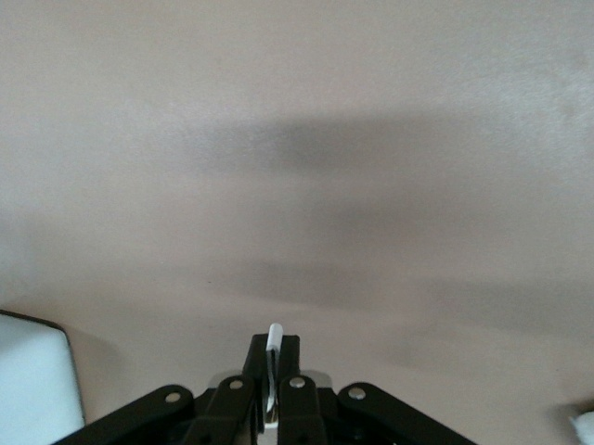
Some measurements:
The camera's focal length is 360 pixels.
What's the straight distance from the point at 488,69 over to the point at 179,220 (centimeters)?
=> About 21.4 cm apart.
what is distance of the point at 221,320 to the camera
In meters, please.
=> Roughly 0.272 m from the viewpoint.
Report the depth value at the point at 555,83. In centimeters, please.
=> Estimated at 16.3 cm.
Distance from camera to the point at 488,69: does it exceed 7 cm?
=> yes
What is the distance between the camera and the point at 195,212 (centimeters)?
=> Estimated at 25.6 cm.
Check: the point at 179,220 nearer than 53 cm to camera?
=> yes
